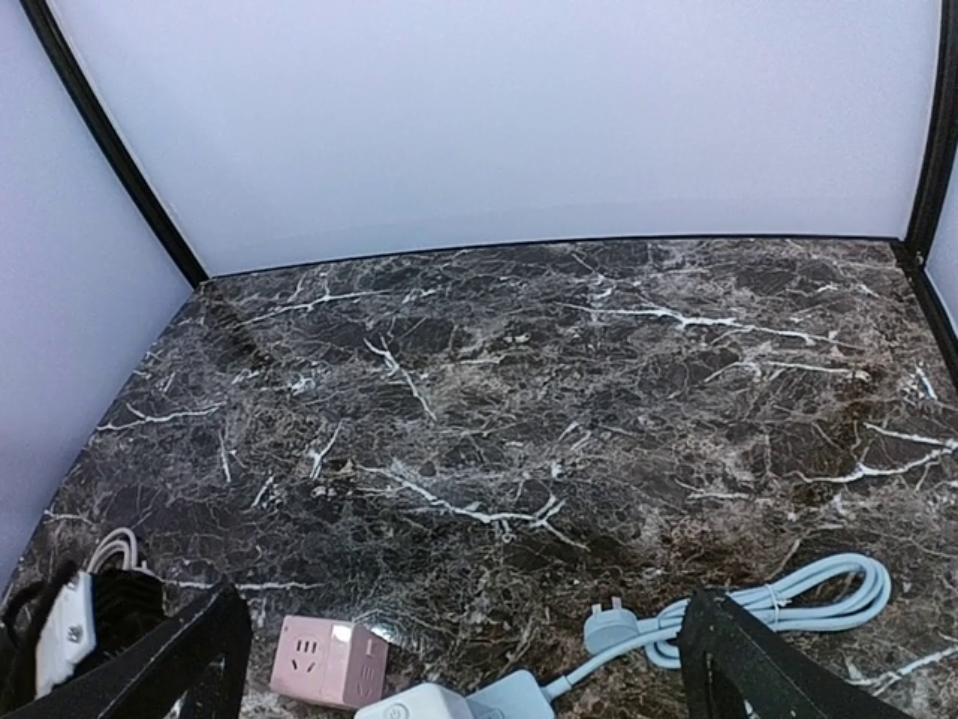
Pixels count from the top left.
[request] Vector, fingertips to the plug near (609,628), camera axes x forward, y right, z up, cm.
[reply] 19.4, 9.1, -11.7
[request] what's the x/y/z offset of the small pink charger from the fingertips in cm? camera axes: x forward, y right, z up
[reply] 19.7, -8.8, -14.6
